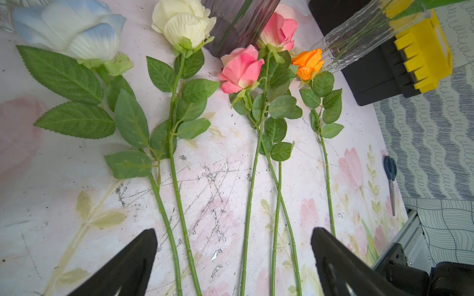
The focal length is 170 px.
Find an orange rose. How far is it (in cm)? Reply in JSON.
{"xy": [307, 64], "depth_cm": 35.0}
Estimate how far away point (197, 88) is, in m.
0.229
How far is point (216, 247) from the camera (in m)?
0.224
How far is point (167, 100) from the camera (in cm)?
23.1
